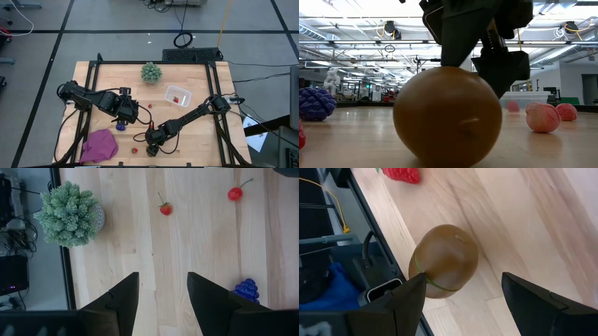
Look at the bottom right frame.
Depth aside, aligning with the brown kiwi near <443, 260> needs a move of 1.4 cm left and 1.3 cm up.
